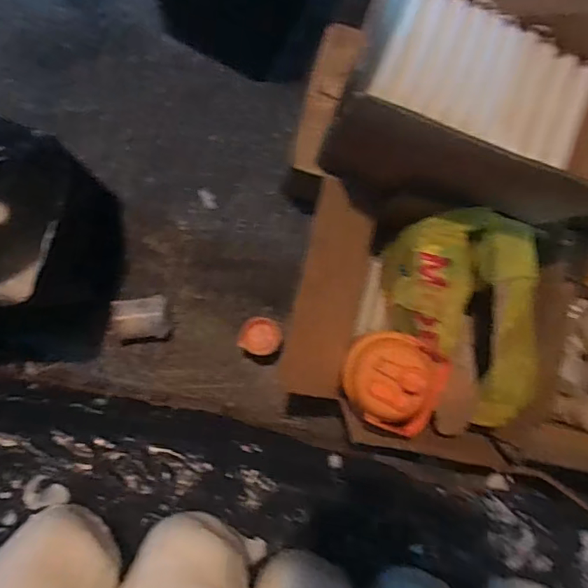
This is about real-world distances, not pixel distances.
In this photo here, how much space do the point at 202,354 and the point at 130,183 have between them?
1.213 ft

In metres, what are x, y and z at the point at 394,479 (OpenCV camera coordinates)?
(0.069, 0.127, 0.345)

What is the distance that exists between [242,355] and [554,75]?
2.299 feet

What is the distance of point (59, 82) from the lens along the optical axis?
3.381 ft

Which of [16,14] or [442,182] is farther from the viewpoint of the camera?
[16,14]

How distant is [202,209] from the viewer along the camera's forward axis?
1.000 meters

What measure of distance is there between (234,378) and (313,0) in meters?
0.790

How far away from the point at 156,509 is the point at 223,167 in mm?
841

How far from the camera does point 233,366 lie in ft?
3.331

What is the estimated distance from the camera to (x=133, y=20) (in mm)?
1017

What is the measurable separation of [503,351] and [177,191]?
68.4 centimetres

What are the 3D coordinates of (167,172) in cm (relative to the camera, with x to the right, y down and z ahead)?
(-25.8, -24.7, 102.6)

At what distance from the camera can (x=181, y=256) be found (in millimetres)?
993

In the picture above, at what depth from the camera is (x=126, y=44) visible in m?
1.020

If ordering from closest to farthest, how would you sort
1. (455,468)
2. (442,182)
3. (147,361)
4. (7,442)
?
(7,442) → (442,182) → (455,468) → (147,361)

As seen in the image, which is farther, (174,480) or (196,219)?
(196,219)

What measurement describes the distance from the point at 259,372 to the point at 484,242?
19.87 inches

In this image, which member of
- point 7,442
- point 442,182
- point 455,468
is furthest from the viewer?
point 455,468

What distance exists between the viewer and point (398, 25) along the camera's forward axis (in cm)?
69.0

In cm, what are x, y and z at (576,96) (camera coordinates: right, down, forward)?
(40.3, -28.2, 71.9)

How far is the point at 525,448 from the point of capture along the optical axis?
0.782 m

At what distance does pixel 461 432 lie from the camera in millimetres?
743

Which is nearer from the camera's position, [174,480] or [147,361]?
[174,480]
